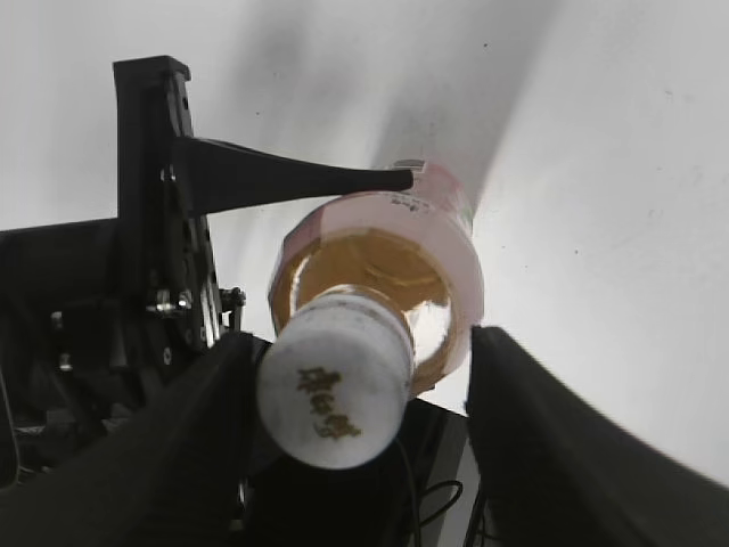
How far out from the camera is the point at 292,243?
0.15m

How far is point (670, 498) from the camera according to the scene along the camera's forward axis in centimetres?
6.3

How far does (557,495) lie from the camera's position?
7.2 cm

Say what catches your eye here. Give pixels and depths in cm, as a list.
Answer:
- cap (336, 393): 10.1 cm

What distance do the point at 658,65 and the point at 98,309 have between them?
0.27 meters

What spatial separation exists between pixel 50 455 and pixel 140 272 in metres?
0.07

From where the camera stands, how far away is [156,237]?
166mm

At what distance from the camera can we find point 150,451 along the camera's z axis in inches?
2.93

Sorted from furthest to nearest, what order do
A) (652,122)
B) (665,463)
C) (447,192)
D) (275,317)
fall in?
(652,122) > (447,192) > (275,317) > (665,463)

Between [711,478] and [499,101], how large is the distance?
0.794 ft

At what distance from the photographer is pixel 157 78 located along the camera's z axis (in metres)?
0.17

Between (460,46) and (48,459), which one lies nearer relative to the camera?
(48,459)

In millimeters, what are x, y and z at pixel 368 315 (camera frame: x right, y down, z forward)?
(0, 12, 108)

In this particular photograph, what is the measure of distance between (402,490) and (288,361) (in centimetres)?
57.6

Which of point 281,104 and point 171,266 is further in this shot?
point 281,104

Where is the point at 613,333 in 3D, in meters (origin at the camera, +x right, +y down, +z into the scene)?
(0.135, 0.044, 0.308)

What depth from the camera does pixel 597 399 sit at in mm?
319

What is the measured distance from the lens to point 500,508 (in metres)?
0.10
